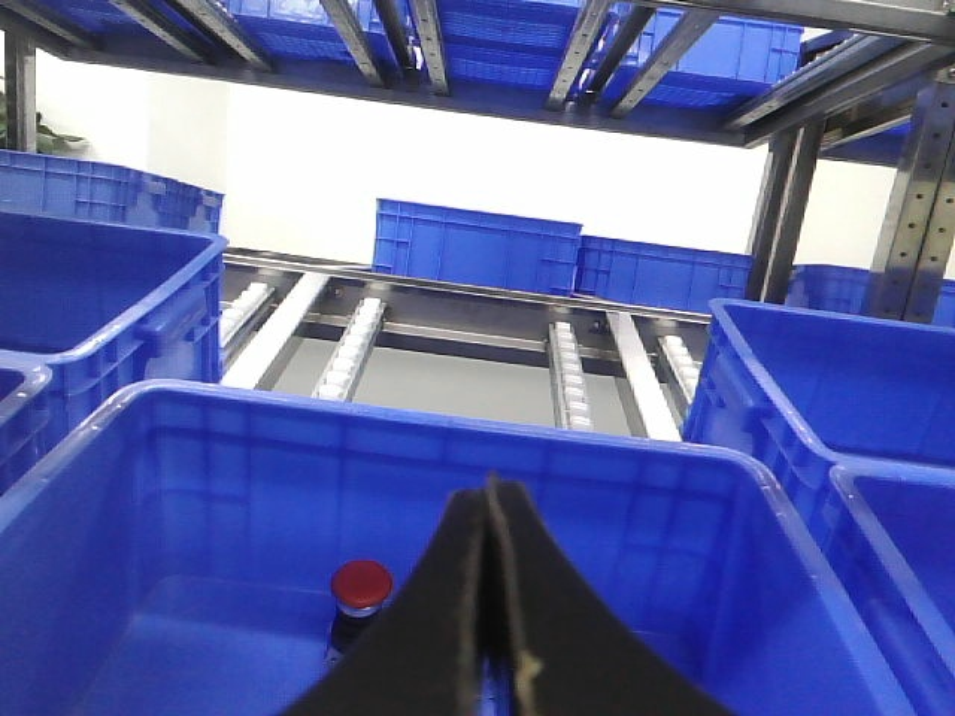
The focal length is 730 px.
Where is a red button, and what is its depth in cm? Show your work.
Location: (363, 582)
Opposite edges: (332, 583), (391, 583)
Apparent span = 391 - 332 = 59 px
Physical span ≈ 3.7 cm
Distance = focal length * physical span / apparent span = 730 * 3.7 / 59 = 45.8 cm
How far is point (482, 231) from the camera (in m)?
1.52
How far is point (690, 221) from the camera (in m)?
2.17
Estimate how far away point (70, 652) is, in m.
0.43
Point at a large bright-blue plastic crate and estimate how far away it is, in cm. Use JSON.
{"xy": [173, 543], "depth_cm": 53.6}
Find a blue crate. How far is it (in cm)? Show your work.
Location: (426, 242)
Opposite edges: (376, 235), (575, 261)
Apparent span = sqrt((575 - 376)^2 + (261 - 235)^2) = 201 px
Physical span ≈ 41.7 cm
Distance = focal length * physical span / apparent span = 730 * 41.7 / 201 = 151.4 cm
